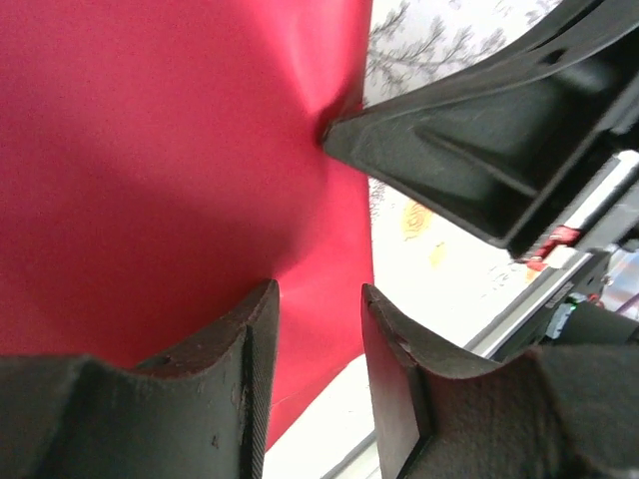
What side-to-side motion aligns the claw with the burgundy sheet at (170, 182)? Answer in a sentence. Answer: The off-center distance of the burgundy sheet at (170, 182) from the gripper centerline is 5 cm to the left.
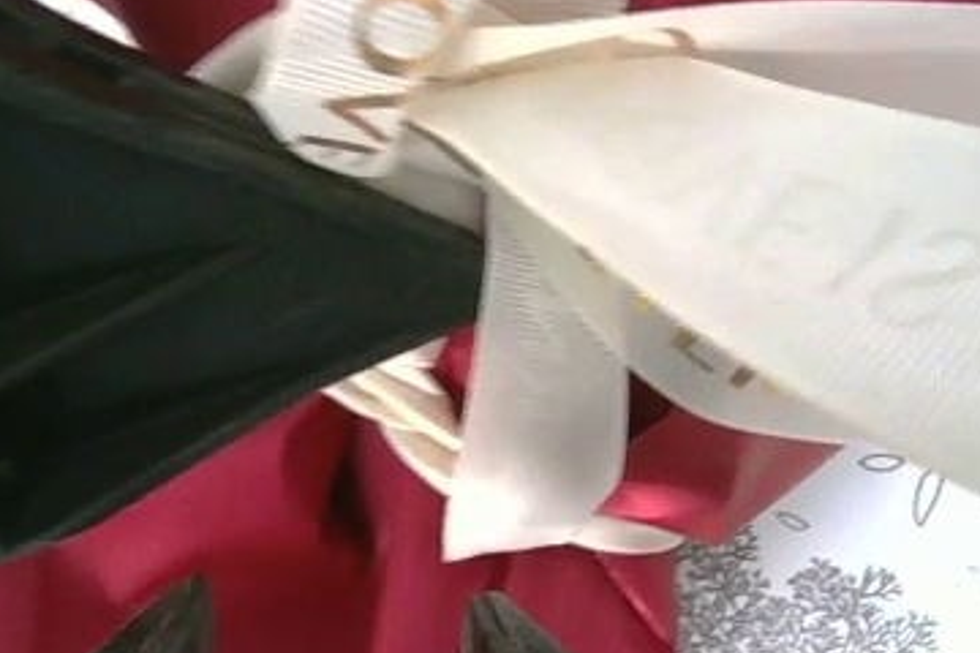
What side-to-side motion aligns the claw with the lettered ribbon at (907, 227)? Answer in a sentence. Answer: The off-center distance of the lettered ribbon at (907, 227) from the gripper centerline is 6 cm to the right.
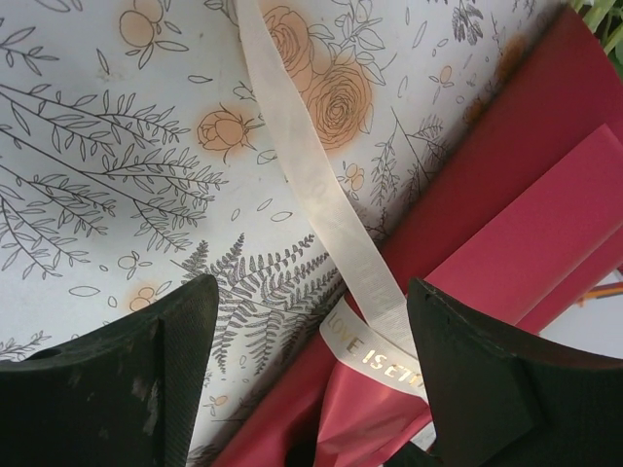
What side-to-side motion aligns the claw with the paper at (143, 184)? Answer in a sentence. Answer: The off-center distance of the paper at (143, 184) from the gripper centerline is 6 cm to the left.
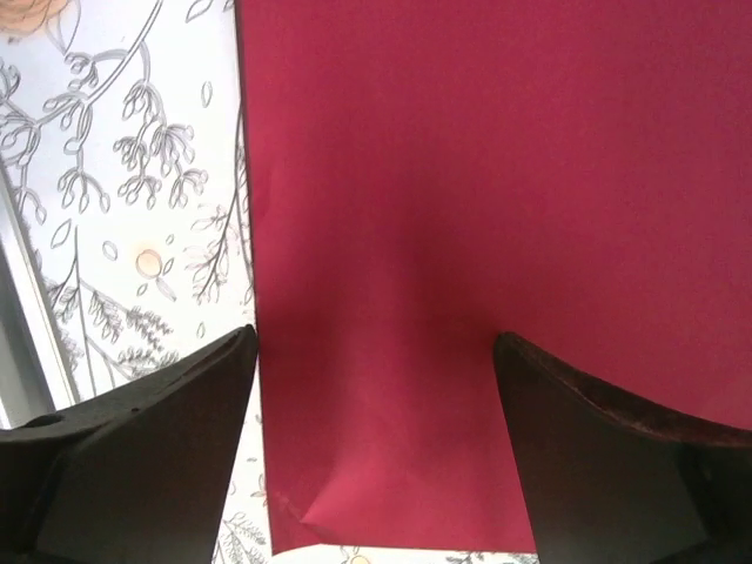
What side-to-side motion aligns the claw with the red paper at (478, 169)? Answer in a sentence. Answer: The off-center distance of the red paper at (478, 169) from the gripper centerline is 3 cm to the right.
